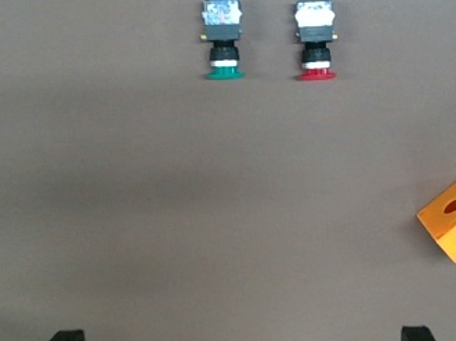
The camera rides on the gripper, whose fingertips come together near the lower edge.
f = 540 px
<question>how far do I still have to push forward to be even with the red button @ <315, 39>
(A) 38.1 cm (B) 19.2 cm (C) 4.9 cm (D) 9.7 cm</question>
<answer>(A)</answer>
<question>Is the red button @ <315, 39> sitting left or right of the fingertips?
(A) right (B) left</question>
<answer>(A)</answer>
